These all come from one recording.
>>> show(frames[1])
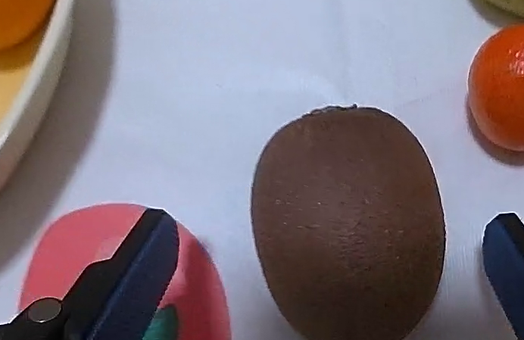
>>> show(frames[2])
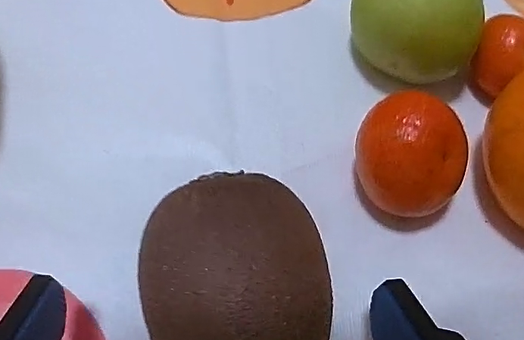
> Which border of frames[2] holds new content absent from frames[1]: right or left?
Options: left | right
right
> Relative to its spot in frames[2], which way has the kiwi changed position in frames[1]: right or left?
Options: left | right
right
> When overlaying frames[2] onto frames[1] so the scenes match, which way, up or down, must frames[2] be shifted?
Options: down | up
up
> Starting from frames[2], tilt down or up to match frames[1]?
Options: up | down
down
